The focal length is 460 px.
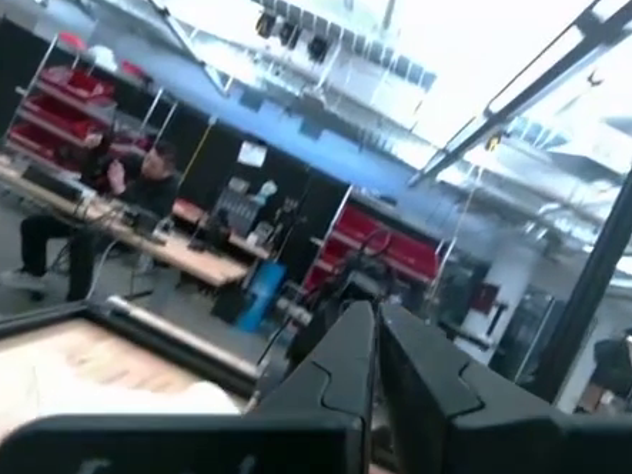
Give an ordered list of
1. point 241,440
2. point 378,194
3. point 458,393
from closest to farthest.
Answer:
point 241,440
point 458,393
point 378,194

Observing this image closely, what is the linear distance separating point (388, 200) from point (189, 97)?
250.8 centimetres

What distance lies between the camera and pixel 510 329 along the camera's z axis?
13.939 feet

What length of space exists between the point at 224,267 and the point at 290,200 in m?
2.723

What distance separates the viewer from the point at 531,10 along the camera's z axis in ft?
9.716

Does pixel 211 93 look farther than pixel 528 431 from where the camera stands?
Yes

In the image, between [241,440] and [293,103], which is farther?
[293,103]

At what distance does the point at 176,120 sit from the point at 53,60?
148.2cm

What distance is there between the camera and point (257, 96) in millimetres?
5198

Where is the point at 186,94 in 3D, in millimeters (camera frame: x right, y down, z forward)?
(-1445, -1587, 5251)

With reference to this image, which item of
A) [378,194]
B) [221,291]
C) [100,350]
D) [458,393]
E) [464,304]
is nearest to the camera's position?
[458,393]

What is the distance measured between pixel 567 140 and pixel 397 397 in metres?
4.483

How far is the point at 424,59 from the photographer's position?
408.9cm

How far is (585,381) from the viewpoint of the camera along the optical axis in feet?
14.141

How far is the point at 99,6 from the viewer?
17.351ft

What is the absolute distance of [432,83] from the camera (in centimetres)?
432.6

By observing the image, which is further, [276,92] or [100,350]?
[276,92]

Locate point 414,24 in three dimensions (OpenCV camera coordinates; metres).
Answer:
(0.807, -1.728, 3.752)

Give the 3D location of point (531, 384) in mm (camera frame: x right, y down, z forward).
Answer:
(354, 243, 735)

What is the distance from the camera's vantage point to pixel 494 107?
3152 millimetres

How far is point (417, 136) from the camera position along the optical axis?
4820 millimetres

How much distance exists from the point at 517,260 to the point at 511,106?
1924mm
